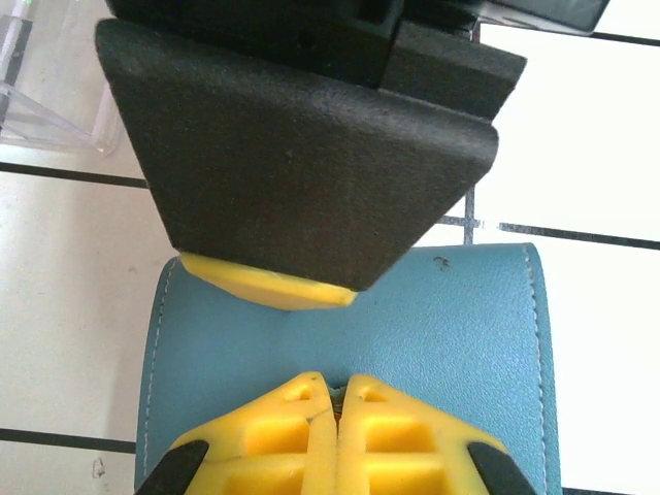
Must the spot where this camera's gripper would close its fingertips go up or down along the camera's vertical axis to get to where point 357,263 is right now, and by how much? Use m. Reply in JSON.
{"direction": "up", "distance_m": 0.032}

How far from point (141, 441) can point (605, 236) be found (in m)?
0.187

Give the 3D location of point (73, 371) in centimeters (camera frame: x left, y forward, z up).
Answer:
(9.5, 15.0, -4.5)

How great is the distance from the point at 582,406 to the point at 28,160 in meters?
0.242

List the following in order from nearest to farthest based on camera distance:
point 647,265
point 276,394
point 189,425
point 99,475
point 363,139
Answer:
point 363,139
point 276,394
point 189,425
point 99,475
point 647,265

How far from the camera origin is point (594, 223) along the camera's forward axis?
0.172 meters

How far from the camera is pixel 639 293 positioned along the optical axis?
16.7 centimetres

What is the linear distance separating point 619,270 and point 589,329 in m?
0.029

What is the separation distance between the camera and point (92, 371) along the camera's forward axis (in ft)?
0.495

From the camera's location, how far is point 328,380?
0.102 metres

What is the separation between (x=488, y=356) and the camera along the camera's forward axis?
0.329ft

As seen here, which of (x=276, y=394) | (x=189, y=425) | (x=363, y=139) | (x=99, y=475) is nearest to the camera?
(x=363, y=139)

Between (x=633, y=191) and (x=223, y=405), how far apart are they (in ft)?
0.615

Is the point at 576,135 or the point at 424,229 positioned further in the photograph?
the point at 576,135

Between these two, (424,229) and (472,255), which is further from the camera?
(472,255)

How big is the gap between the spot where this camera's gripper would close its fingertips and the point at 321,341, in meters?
0.016

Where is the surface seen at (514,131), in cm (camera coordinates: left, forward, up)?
(-8.2, 17.9, 5.2)

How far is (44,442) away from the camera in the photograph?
0.476 ft

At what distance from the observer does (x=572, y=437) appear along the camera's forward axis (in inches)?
6.07

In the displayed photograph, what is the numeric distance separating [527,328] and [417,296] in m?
0.028

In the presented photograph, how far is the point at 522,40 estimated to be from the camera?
7.41 inches

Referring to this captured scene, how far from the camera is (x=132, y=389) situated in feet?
0.493

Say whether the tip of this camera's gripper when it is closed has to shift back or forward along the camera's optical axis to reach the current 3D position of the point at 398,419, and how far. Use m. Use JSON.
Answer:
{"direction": "back", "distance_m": 0.022}

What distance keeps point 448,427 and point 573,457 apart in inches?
4.77

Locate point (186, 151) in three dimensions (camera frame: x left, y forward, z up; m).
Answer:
(0.020, 0.058, 0.014)

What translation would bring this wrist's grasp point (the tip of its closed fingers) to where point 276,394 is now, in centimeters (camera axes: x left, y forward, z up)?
(1.2, -1.3, 0.5)

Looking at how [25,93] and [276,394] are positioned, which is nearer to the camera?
[276,394]
